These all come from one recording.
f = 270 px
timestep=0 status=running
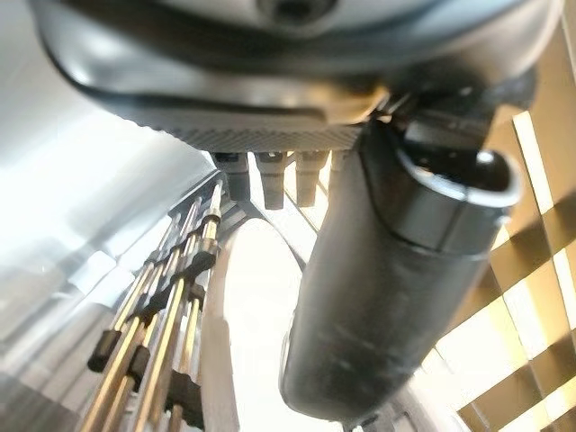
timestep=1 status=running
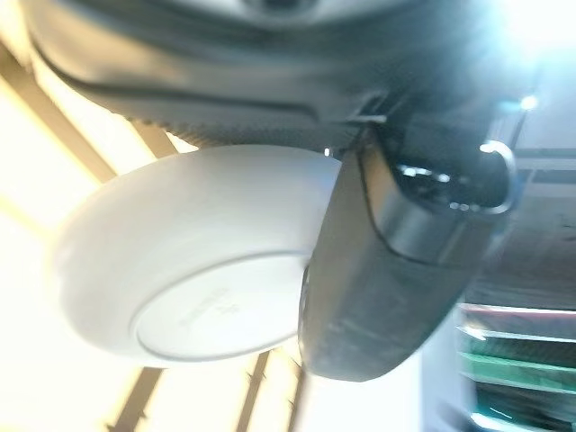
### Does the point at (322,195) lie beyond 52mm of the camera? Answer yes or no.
yes

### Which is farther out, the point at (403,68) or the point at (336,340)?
the point at (336,340)

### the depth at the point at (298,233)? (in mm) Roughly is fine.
81mm

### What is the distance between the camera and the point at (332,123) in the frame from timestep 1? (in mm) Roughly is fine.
62mm

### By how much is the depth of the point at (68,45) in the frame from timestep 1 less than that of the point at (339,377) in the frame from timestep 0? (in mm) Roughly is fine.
29mm

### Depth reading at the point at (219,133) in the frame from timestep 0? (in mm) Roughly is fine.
67mm

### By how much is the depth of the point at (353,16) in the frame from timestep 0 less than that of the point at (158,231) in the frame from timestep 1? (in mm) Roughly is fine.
34mm

